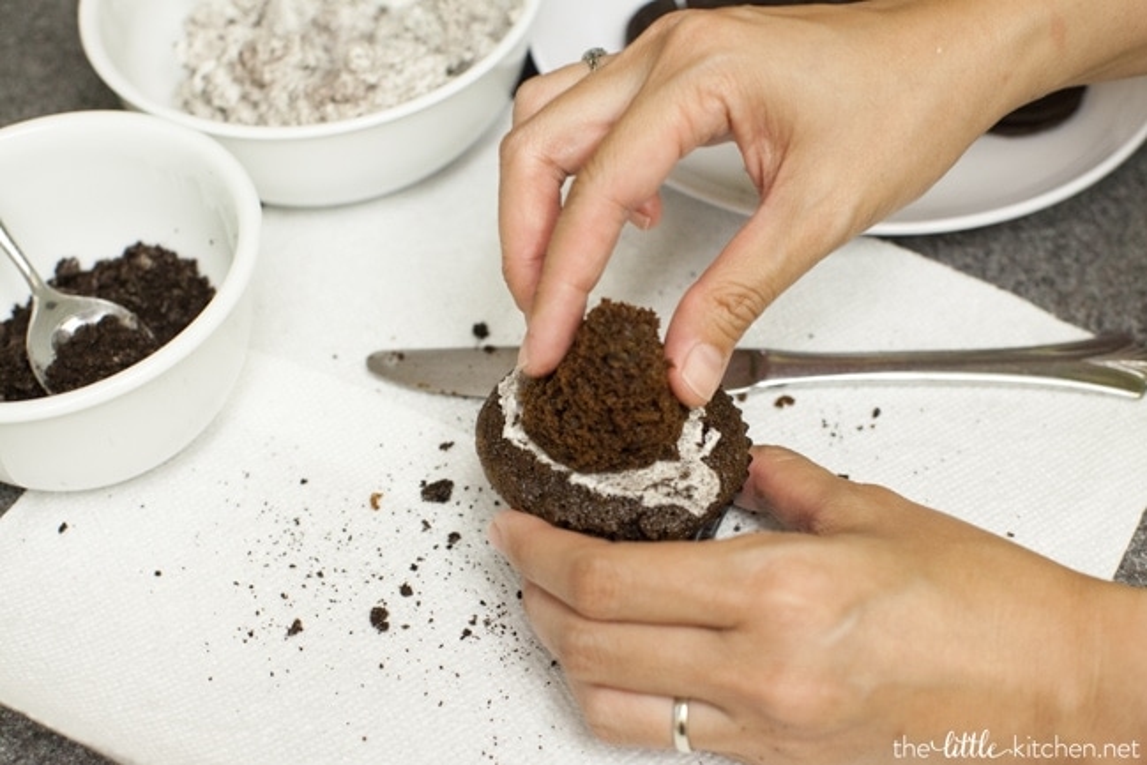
true length of the white cream filling at (640, 481): 5.5 centimeters
width of the chocolate cupcake at (612, 439): 6.6 centimeters
